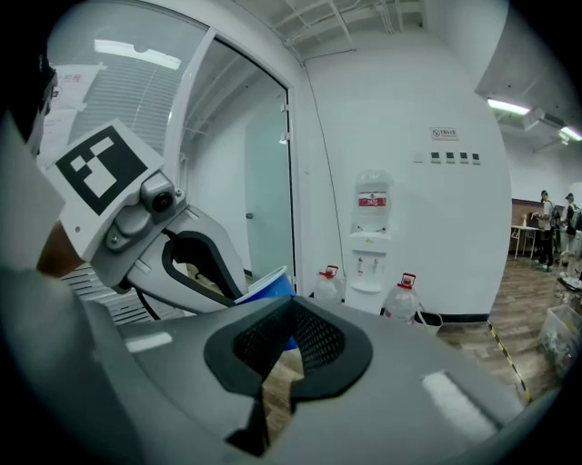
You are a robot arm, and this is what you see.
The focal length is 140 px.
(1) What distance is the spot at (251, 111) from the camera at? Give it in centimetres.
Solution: Around 162.6 cm.
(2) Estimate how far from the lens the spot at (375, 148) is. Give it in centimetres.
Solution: Around 100.4 cm.
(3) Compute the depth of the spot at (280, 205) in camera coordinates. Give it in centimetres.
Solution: Around 132.0 cm.
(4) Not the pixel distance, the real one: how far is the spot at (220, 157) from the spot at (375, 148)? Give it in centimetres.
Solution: Around 257.6 cm.
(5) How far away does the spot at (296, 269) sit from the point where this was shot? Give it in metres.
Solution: Around 1.297 m.
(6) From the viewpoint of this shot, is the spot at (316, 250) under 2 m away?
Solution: Yes.
